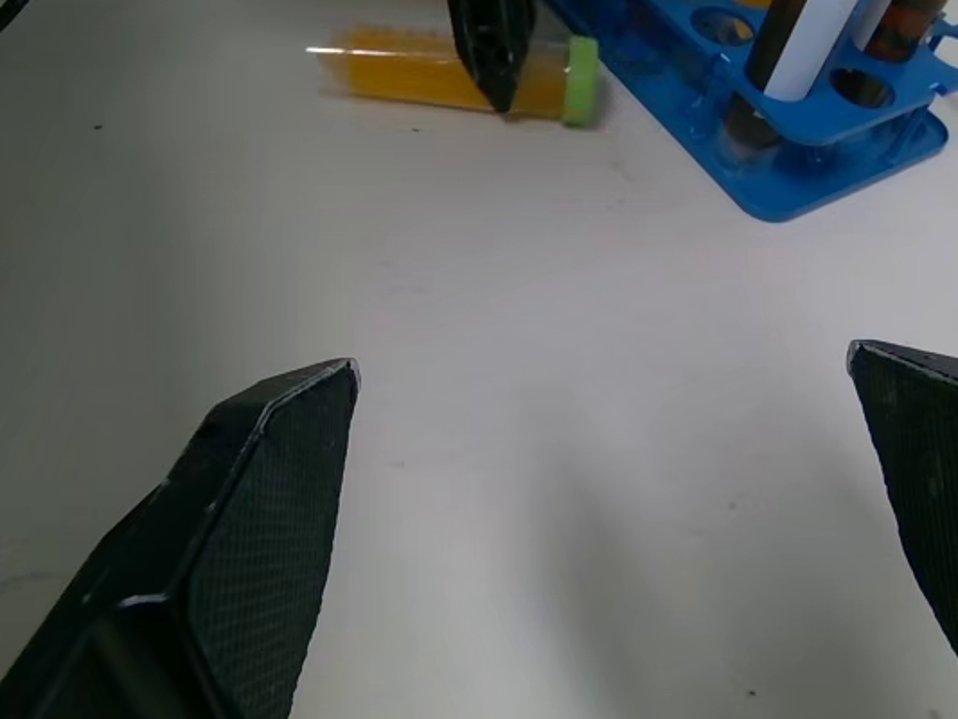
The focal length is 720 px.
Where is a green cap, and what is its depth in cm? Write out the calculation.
Position in the image: (581, 74)
Edges: (578, 127), (584, 39)
Apparent size = √((584 − 578)² + (127 − 39)²) = 88 px
Real size ≈ 3.5 cm
Depth = focal length × real size / apparent size = 720 × 3.5 / 88 = 28.6 cm
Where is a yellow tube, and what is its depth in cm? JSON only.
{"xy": [387, 63], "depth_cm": 27.9}
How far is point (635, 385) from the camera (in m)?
0.234
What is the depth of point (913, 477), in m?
0.086
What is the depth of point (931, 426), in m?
0.082
